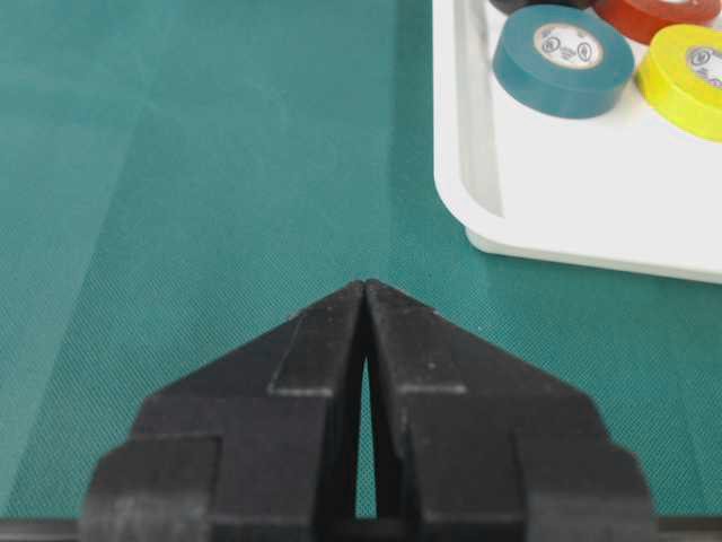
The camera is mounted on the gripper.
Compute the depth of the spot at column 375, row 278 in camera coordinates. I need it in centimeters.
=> 28.6 cm.
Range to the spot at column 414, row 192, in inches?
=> 12.5 in.
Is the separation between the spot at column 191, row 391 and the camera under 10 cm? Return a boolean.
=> True
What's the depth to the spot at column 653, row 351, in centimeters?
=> 27.7 cm.
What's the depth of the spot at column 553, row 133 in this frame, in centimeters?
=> 34.4 cm.
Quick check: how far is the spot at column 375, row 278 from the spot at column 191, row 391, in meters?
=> 0.222 m.
